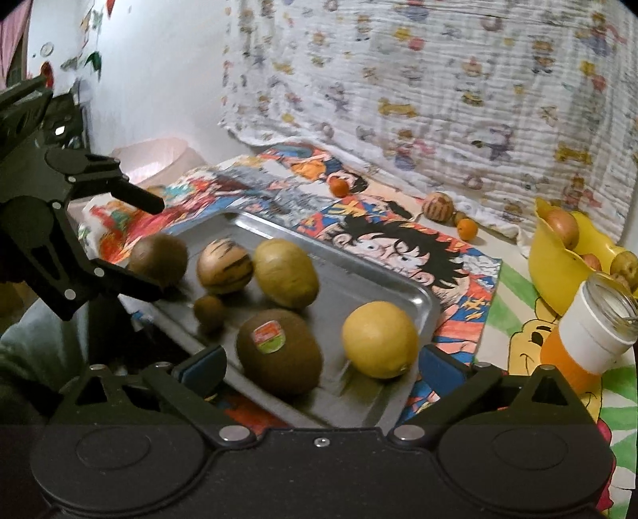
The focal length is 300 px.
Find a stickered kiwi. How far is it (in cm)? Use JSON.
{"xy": [279, 351], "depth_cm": 18.5}
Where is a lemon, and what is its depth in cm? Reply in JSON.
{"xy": [380, 339], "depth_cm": 20.2}
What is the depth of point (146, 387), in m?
0.072
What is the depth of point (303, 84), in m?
0.552
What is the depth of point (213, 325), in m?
0.234
